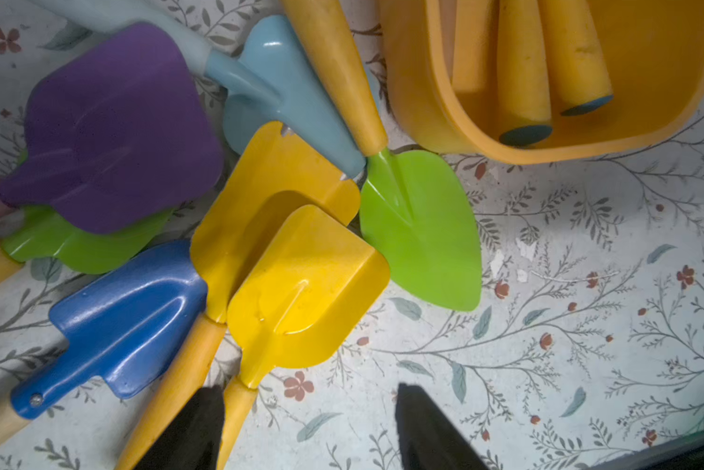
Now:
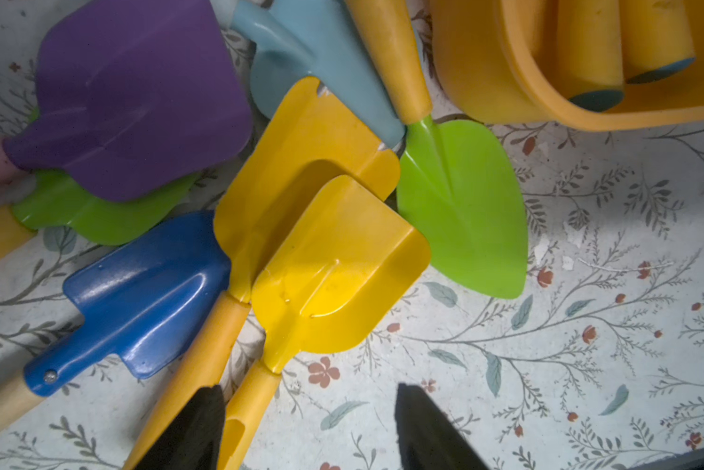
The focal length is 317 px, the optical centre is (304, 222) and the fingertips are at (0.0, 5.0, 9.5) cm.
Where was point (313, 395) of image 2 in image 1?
[289, 409]
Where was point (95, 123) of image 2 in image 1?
[81, 162]
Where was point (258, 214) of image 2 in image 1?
[232, 240]
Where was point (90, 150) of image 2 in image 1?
[75, 187]
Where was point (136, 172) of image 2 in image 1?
[118, 206]
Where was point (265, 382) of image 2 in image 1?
[242, 398]
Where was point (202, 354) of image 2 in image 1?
[182, 373]
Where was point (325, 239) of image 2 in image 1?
[294, 261]
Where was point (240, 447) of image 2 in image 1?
[219, 460]
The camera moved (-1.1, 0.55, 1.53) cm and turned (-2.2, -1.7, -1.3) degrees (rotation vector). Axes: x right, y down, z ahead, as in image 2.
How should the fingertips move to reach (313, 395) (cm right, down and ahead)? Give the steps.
In image 1: (289, 409)
Lens distortion: small
Corrected for the turn = (289, 409) rotated by (2.2, 1.7, 1.3) degrees = (295, 392)
Shift in x = 295 - 313 = -18 px
Pixels from centre = 295 - 304 = -9 px
Depth = (focal length × move right - pixels from centre × move ahead) / shift = (317 × (-1.1) - (-9) × 1.53) / (-18) = (-348.7 - (-13.77)) / (-18) = -334.93 / (-18) = 18.6 cm
Right of the camera ≈ 0.6 cm
Down from the camera ≈ 9.6 cm
Offset = (right, down, depth) - fingertips = (0.6, 9.6, 18.6) - (0.0, 5.0, 9.5) = (0.6, 4.6, 9.1) cm
Is that point where the fingertips would close? no
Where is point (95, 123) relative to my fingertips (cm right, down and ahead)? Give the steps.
In image 1: (81, 162)
Lens distortion: small, but non-square pixels can throw off triangulation
Depth ≈ 13.3 cm
Right of the camera ≈ -8.8 cm
Down from the camera ≈ -3.9 cm
Offset = (right, down, depth) - fingertips = (-8.8, -3.9, 13.3) - (0.0, 5.0, 9.5) = (-8.8, -8.9, 3.8) cm
Is that point where the fingertips would close? no
